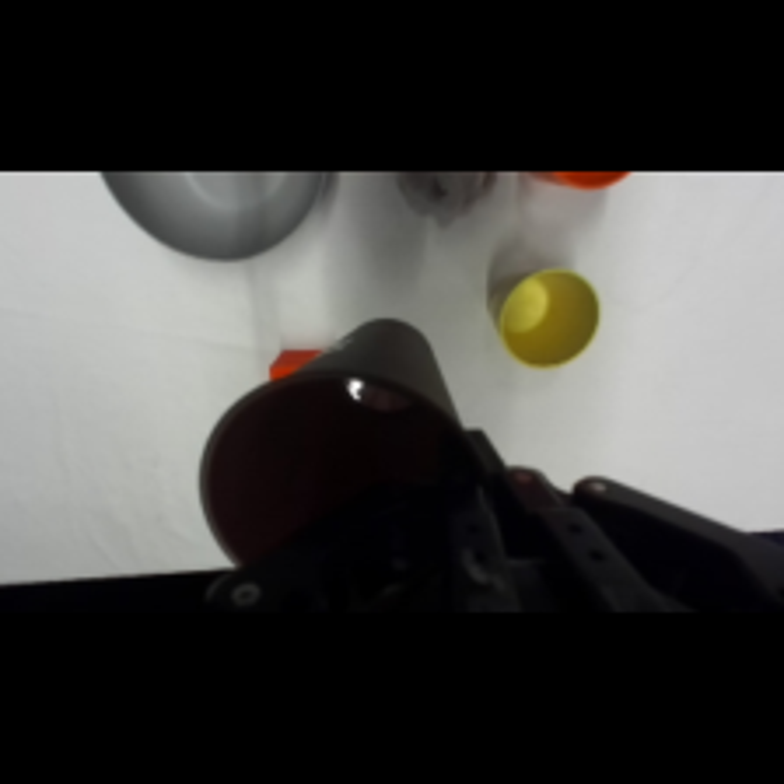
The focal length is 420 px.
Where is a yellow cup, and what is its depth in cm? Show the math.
Pixel: (547, 320)
Edge pixels: (498, 318), (600, 318)
Apparent size = 600 - 498 = 102 px
Physical size ≈ 9.6 cm
Distance = focal length × physical size / apparent size = 420 × 9.6 / 102 = 39.5 cm
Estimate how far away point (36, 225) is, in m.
0.384
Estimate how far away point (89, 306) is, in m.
0.409
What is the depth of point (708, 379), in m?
0.442
